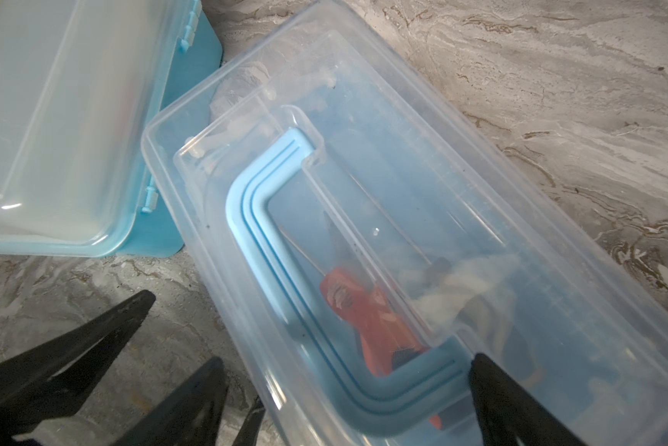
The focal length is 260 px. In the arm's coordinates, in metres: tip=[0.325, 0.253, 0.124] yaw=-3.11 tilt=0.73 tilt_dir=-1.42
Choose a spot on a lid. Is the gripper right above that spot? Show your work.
Lid: at (82, 55)
Spot straight below the gripper: (366, 335)
Error right in the picture ≈ -0.191 m
Error up in the picture ≈ 0.176 m
Picture right, in the arm's axes = (cos(yaw), sin(yaw)) = (cos(-3.11), sin(-3.11)) = (-1.000, -0.032)
Picture up, in the arm's axes = (-sin(yaw), cos(yaw)) = (0.032, -1.000)
Move = error right × picture right + error up × picture up = -0.191 × (-1.000, -0.032) + 0.176 × (0.032, -1.000) = (0.197, -0.170) m
New position = tip + move = (0.325, 0.253) + (0.197, -0.170) = (0.522, 0.083) m
Distance to move = √(0.197² + (-0.170)²) = 0.260 m
Lined up (within 0.02 m)? 0.260 ≥ 0.02, so no
